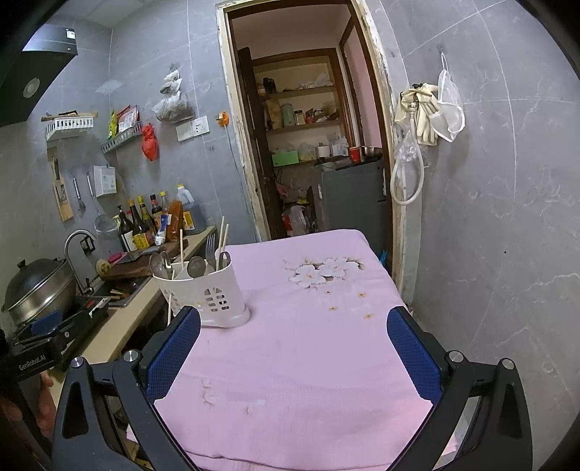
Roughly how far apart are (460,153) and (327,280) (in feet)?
2.183

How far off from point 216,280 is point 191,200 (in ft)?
2.377

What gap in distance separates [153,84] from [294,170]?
5.189 ft

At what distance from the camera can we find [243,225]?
1.087m

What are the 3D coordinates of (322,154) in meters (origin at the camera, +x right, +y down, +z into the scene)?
(0.310, -0.887, 2.059)

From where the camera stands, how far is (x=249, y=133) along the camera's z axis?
97.3 cm

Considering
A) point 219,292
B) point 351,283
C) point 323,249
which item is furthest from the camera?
point 323,249

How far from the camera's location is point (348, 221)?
1447 millimetres

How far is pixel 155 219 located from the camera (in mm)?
1003

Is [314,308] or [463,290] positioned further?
[463,290]

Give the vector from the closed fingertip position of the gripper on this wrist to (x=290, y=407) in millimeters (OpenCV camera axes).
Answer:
(-2, 179, 108)

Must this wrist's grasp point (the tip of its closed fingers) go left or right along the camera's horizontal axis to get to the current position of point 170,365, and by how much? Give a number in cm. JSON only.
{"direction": "left", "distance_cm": 5.1}

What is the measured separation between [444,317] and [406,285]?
14.94 inches

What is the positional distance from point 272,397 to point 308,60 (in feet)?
8.372

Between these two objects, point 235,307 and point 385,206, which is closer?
point 235,307

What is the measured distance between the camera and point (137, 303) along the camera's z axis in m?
0.518

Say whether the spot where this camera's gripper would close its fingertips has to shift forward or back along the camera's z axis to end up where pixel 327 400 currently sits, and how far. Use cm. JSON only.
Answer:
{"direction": "forward", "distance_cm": 11.1}

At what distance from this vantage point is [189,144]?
91.2 centimetres

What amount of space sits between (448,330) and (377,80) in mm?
1244

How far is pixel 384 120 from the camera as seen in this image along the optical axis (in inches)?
34.95

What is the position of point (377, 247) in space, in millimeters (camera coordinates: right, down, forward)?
(624, 21, 1534)

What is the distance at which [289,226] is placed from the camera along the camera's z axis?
200.5cm

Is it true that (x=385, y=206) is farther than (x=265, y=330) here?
Yes

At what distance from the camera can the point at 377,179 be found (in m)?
1.341

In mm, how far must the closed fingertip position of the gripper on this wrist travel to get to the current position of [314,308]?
314

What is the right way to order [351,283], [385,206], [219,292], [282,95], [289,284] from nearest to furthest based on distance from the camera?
[219,292] < [351,283] < [289,284] < [385,206] < [282,95]

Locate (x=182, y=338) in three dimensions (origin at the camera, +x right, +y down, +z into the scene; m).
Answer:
(-0.050, 0.043, 0.087)
